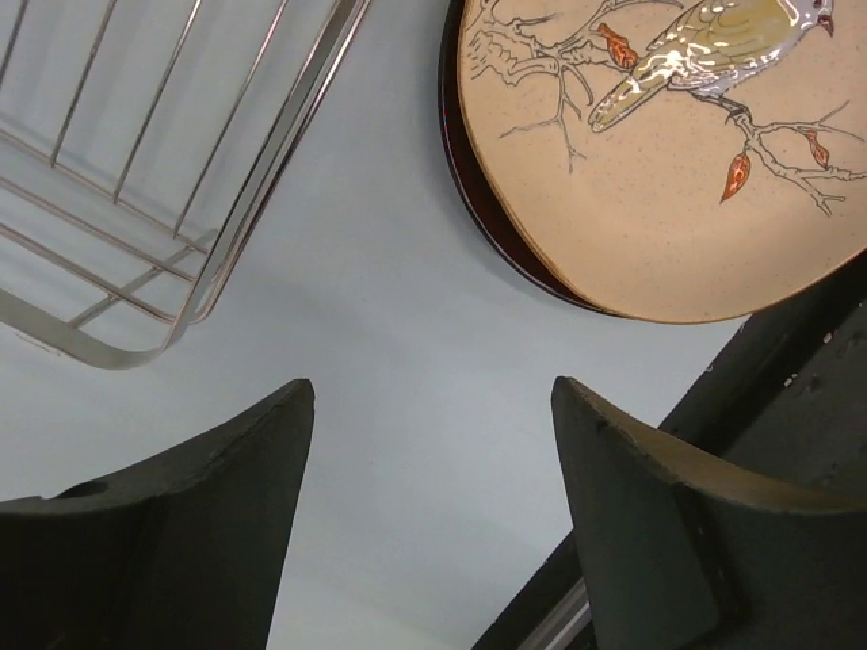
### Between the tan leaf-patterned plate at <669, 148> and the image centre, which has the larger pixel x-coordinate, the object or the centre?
The object.

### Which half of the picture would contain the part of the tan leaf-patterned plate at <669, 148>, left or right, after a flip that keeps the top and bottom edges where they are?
Left.

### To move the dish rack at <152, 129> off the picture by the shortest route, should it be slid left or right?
Left.

